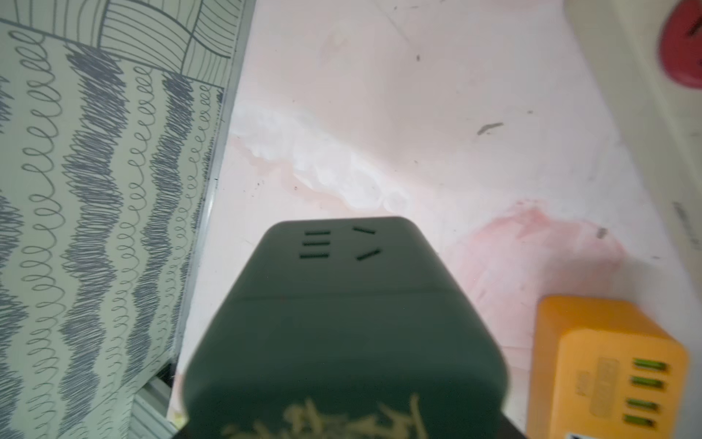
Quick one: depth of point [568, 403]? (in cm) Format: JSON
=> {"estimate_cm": 13.2}
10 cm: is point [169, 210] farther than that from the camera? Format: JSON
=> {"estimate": true}
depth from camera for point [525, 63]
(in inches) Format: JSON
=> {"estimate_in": 5.2}
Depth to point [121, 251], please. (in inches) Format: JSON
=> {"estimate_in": 8.7}
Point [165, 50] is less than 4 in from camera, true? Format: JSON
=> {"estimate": false}
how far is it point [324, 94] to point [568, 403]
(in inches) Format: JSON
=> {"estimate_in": 8.7}
